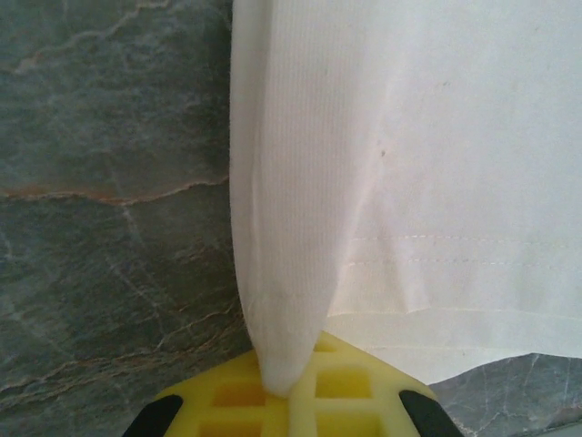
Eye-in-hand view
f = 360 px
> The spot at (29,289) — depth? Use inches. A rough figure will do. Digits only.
3
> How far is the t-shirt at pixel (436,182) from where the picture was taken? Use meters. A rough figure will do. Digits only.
0.10
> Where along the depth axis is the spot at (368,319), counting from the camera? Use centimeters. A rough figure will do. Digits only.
11
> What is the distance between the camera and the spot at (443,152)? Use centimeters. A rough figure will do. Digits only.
10
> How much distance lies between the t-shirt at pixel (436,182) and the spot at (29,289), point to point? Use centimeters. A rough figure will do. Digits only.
10
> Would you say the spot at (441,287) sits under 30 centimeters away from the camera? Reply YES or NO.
YES
